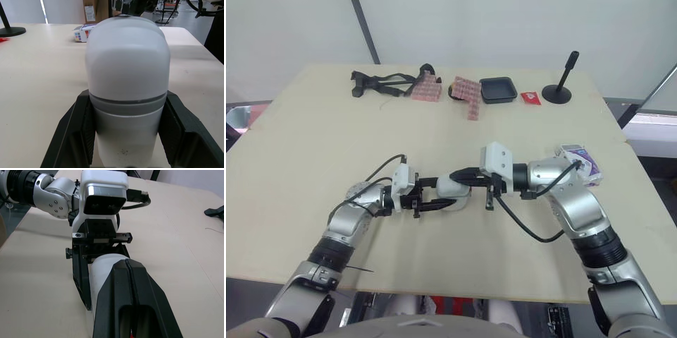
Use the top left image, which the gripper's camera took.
70 mm — is the rounded white plastic soap case at 127,70 closer than that to the camera? (yes/no)
Answer: yes
Please verify whether the lens is less than 30 mm from the spot at pixel 102,97. (yes/no)
Answer: no
What's the distance to the spot at pixel 149,127 from the camera position (mm)? Leave out the unit.
Answer: 71
what is distance of the spot at pixel 96,103 to the camera
Give it in mm. Leave out the unit.
Answer: 68
distance camera the spot at pixel 155,88
Give it in mm. Leave out the unit.
Answer: 62
From where this photo was taken, how far away is the spot at pixel 78,116 (mm)? Leave out the unit.
Answer: 63
Give the depth of the spot at pixel 172,116 relative to the camera. Give it in mm. Leave out the unit.
Answer: 64
